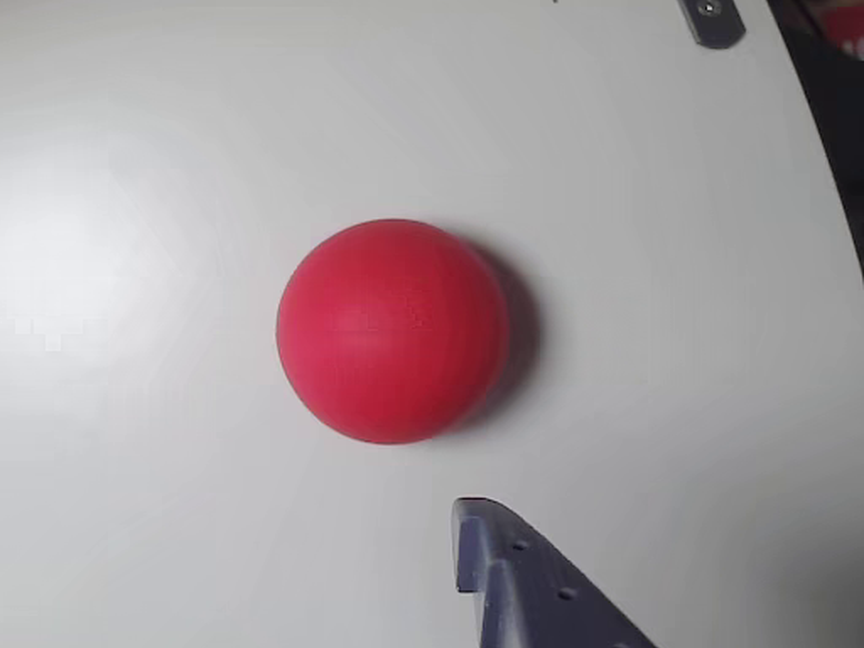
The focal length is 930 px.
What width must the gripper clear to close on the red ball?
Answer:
It measures about 6.0 centimetres.
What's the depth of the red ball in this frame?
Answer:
Roughly 22.2 centimetres from the viewpoint.
